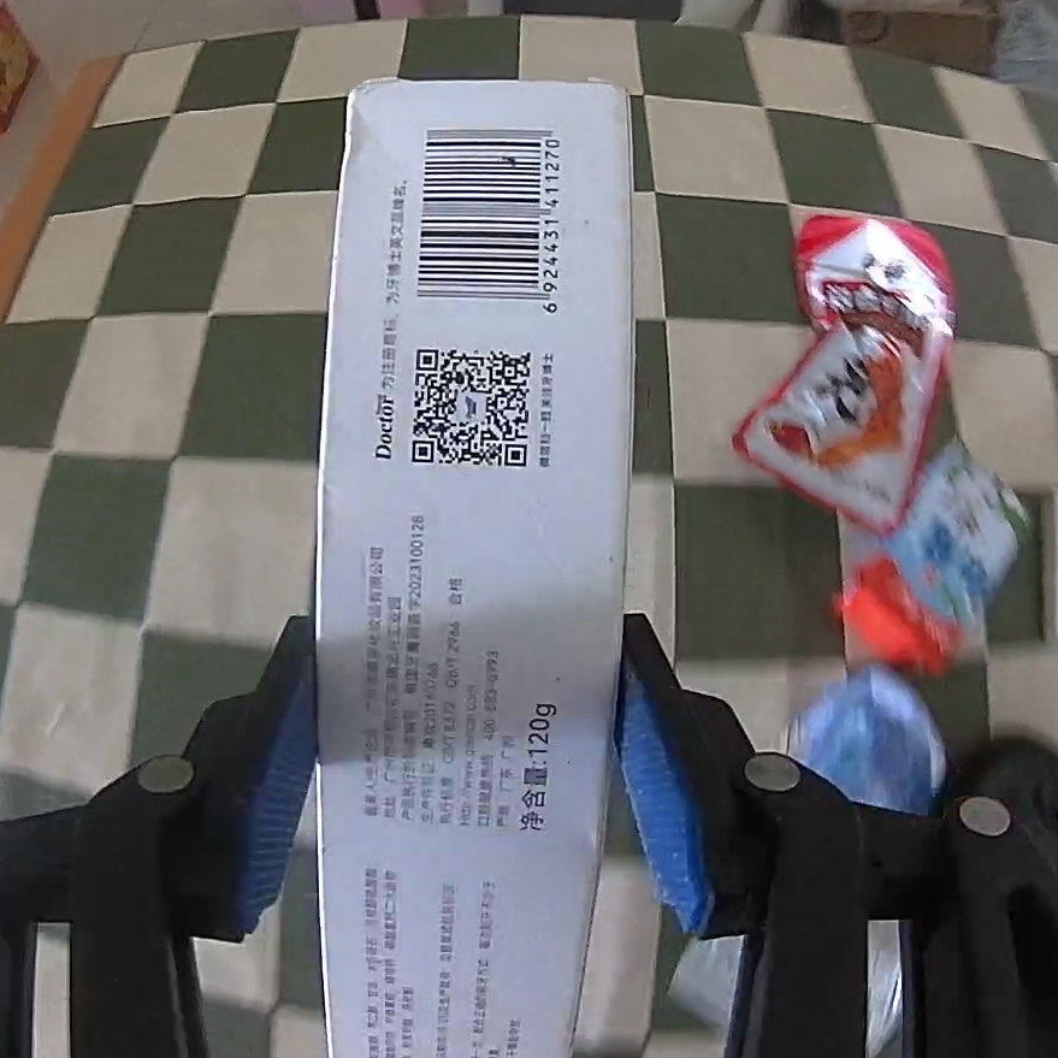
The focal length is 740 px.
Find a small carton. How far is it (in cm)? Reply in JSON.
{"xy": [474, 455], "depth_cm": 10.5}
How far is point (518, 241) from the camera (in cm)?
10.4
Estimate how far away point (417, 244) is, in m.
0.106
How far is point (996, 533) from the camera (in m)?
0.258
